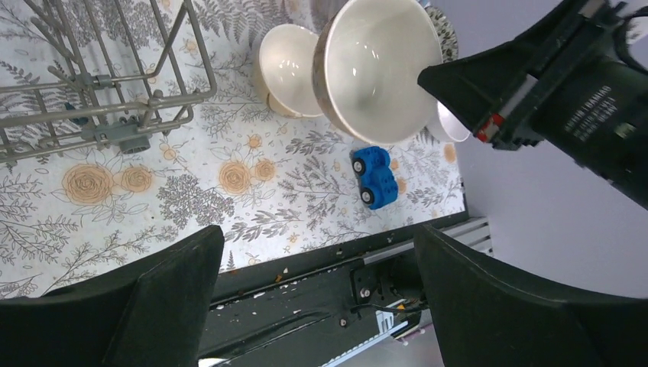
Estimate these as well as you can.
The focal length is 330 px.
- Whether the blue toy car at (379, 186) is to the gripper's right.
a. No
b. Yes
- b
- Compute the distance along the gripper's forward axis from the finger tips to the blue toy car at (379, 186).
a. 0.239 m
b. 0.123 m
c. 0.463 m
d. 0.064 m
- a
